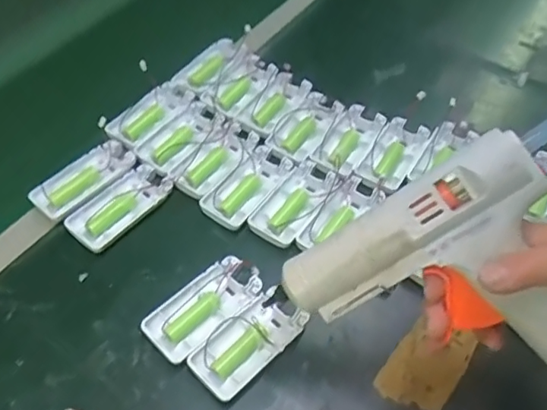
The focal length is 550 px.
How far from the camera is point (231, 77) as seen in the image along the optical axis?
620 millimetres

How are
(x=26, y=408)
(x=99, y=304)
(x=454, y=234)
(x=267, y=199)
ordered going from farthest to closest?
1. (x=267, y=199)
2. (x=99, y=304)
3. (x=26, y=408)
4. (x=454, y=234)

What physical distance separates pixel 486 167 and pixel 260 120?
0.305m

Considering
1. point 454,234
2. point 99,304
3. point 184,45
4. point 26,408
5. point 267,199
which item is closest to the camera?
point 454,234

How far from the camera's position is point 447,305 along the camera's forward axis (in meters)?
0.355

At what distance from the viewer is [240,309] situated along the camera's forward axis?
44.3 centimetres

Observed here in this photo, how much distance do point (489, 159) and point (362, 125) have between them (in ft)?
0.906

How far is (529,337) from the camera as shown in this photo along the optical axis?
0.341 meters

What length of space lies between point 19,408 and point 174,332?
12.0 centimetres

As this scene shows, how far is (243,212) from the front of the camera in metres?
0.501

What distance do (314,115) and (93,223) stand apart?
249 mm

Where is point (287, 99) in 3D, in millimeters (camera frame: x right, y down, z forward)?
(16, -119, 624)

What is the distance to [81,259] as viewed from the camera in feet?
1.550

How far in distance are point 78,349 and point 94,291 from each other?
0.050 meters

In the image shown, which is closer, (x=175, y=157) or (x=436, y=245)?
(x=436, y=245)

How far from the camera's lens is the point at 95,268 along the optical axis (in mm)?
470

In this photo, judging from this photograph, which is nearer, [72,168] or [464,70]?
[72,168]

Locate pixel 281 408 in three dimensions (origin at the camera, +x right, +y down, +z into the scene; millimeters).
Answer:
(6, 150, 409)

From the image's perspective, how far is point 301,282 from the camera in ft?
1.206

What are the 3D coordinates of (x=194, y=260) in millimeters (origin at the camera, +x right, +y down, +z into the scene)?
(-70, 48, 485)

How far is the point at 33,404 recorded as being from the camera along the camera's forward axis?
15.74 inches

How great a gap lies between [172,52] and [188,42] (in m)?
0.050

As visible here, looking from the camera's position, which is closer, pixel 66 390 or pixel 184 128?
pixel 66 390
